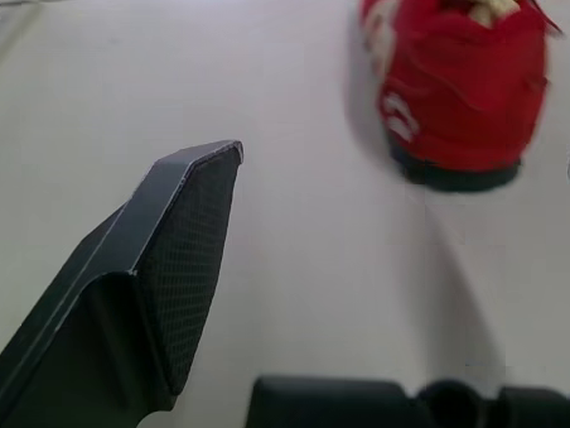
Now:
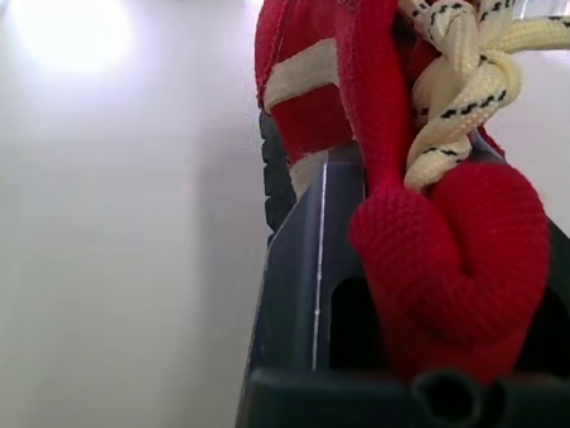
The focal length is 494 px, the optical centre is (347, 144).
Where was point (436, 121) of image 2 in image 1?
moved
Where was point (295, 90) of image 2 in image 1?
moved
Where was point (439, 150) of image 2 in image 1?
moved
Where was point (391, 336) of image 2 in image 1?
on the gripper
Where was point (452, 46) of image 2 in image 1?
moved
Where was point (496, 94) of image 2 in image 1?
moved
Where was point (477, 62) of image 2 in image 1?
moved
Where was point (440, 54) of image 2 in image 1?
on the gripper
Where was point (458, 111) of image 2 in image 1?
moved
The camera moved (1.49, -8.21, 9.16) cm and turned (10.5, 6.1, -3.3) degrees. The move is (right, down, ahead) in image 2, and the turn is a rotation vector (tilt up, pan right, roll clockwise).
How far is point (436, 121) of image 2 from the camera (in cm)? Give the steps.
In image 1: it moved, so can't triangulate
Estimated depth ≈ 6.5 cm
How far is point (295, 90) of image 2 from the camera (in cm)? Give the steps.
In image 1: it moved, so can't triangulate
Estimated depth ≈ 11.5 cm
